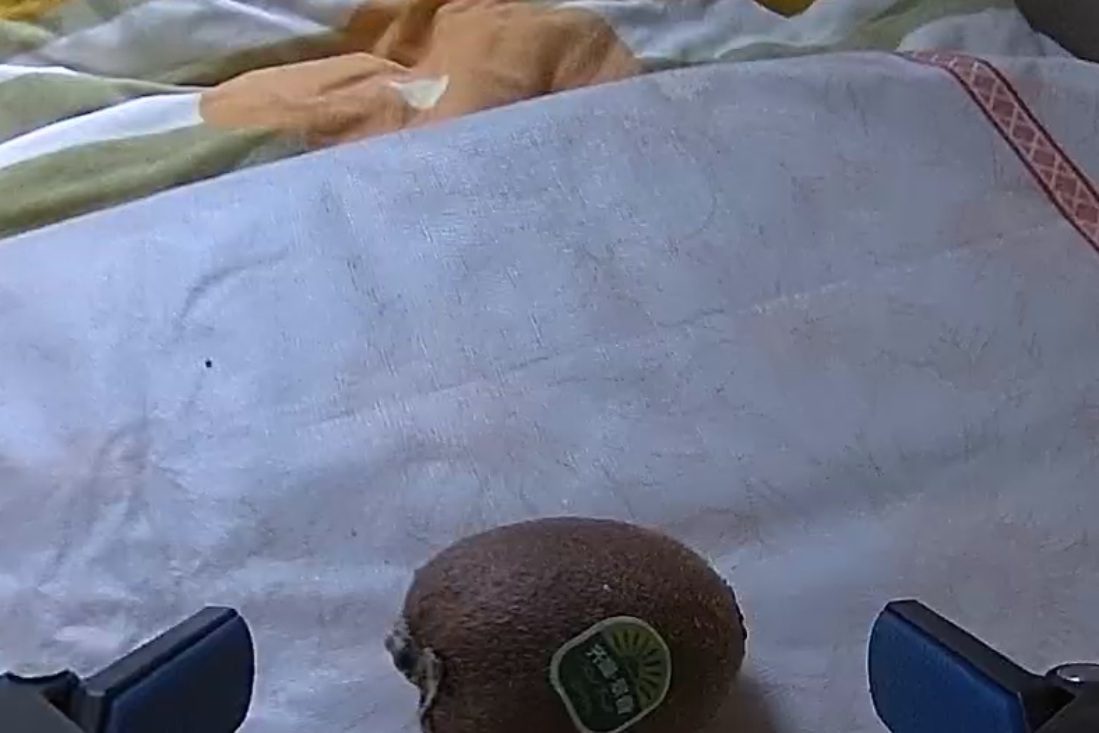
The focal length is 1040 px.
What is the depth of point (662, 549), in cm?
19.0
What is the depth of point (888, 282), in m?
0.284
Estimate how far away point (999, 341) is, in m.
0.269
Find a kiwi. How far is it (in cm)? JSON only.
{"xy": [564, 651], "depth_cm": 16.8}
